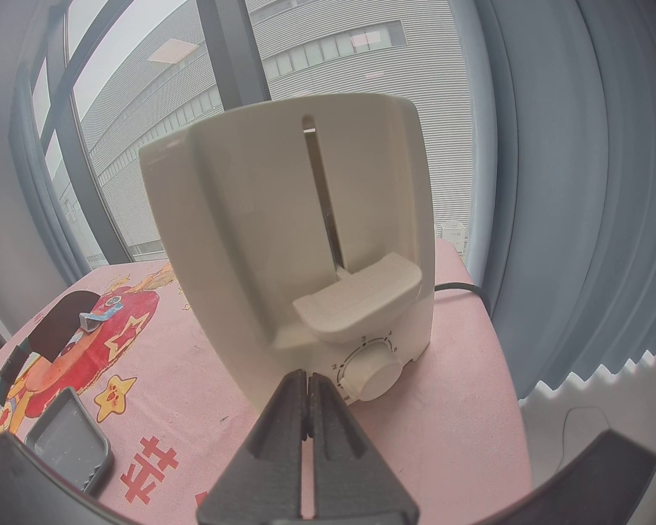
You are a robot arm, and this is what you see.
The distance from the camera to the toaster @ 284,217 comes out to 69 mm.
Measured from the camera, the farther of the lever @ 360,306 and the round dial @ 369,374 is the round dial.
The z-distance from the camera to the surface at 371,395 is 103 mm.
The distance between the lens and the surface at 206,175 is 56 mm.
